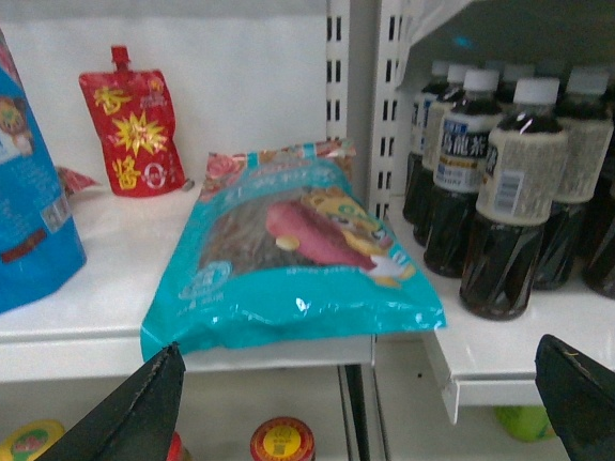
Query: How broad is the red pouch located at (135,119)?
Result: roughly 0.095 metres
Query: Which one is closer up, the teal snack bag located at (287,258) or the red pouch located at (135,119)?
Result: the teal snack bag
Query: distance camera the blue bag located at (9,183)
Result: roughly 0.328 metres
